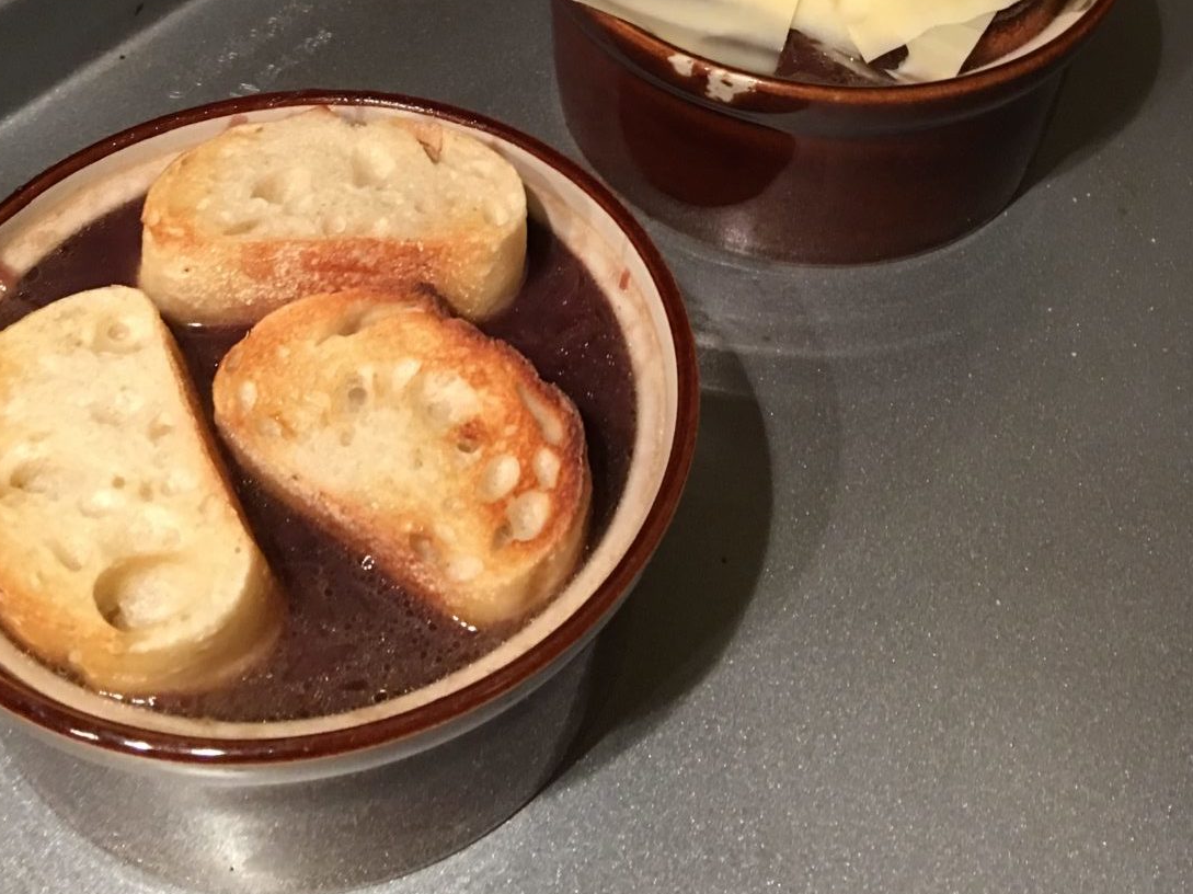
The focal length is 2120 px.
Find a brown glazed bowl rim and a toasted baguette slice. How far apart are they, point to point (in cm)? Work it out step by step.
Brown glazed bowl rim: at (313, 741), depth ~ 27.3 cm
Toasted baguette slice: at (99, 499), depth ~ 29.6 cm
Difference across the image ~ 4.3 cm
Depth difference = 29.6 - 27.3 = 2.3 cm
Straight-line distance = sqrt(difference across the image**2 + depth difference**2) = sqrt(4.3**2 + 2.3**2) = 4.9 cm
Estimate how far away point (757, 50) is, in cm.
37.0
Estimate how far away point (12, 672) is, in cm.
27.9
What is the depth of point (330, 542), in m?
0.300
